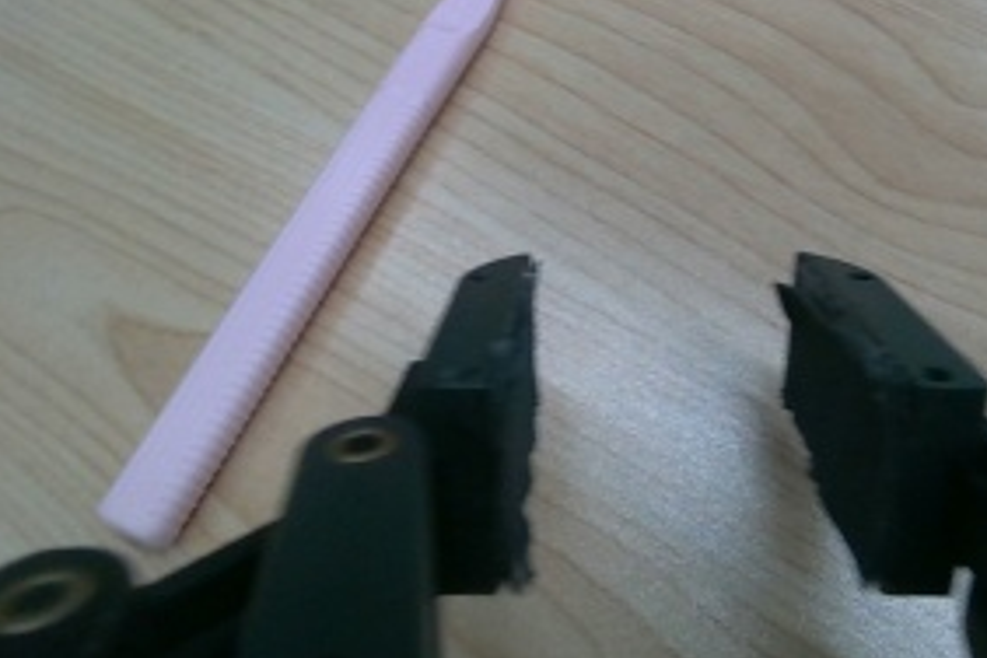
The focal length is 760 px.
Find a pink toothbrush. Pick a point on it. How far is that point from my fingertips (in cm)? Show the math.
Where the fingertips would meet: at (657, 316), depth ≈ 11.2 cm
Pink toothbrush: at (169, 474), depth ≈ 11.7 cm
Ahead = object depth - fingertip depth = 11.7 - 11.2 = 0.5 cm
Right of the fingertips ≈ -7.5 cm
Down from the fingertips ≈ 2.5 cm
Total distance = √(ahead² + right² + down²) = √(0.5² + (-7.5)² + 2.5²) = 7.9 cm
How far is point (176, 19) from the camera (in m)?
0.17
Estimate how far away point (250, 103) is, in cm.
15.6
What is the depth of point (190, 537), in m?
0.12
